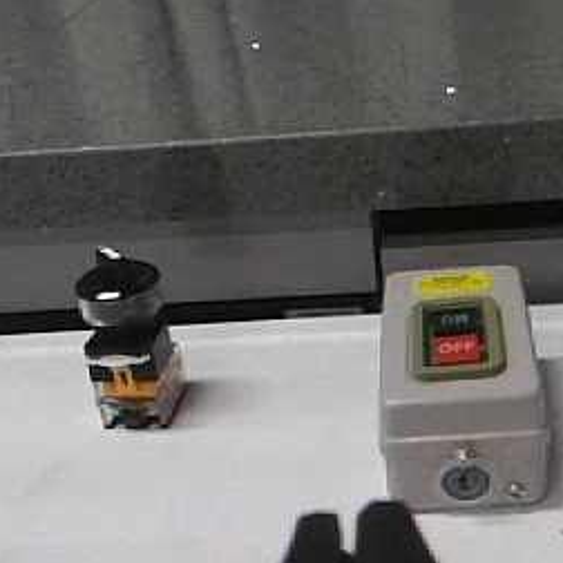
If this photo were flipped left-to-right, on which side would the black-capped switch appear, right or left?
Right.
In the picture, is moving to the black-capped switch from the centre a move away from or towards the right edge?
Away from.
